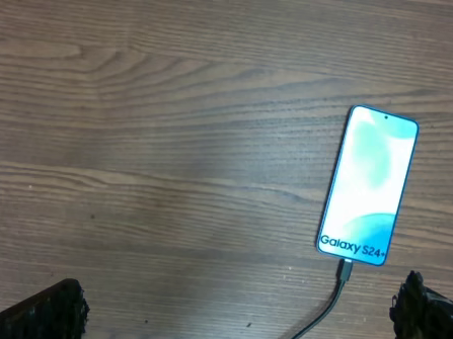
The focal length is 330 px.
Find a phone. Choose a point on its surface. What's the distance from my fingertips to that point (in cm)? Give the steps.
Where the fingertips would meet: pixel (242, 299), depth ≈ 9.5 cm
Phone: pixel (379, 140), depth ≈ 34.0 cm
Ahead = object depth − fingertip depth = 34.0 − 9.5 = 24.5 cm
Right of the fingertips ≈ 13.9 cm
Down from the fingertips ≈ -7.8 cm
Straight-line distance = √(ahead² + right² + down²) = √(24.5² + 13.9² + (-7.8)²) = 29.2 cm
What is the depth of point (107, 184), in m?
0.329
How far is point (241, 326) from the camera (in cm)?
33.8
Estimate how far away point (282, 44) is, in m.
0.343
